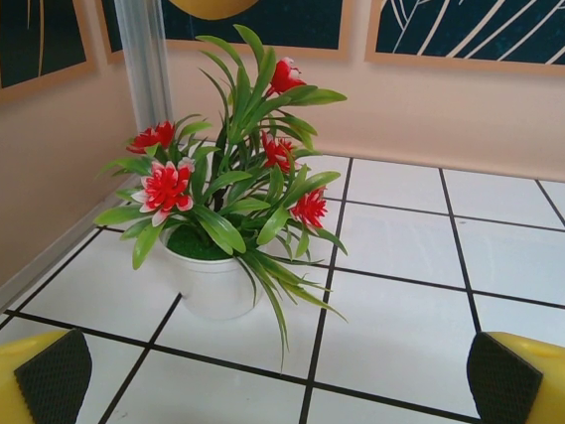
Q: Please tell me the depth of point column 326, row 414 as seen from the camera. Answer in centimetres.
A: ~20.6 cm
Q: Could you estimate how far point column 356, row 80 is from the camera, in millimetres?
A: ~458 mm
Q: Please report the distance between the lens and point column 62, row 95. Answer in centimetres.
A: ~38.0 cm
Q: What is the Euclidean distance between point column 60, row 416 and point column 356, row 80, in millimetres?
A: ~444 mm
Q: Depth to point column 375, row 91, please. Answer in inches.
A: ~18.1 in
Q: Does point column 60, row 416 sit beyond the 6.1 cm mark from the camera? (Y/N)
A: Y
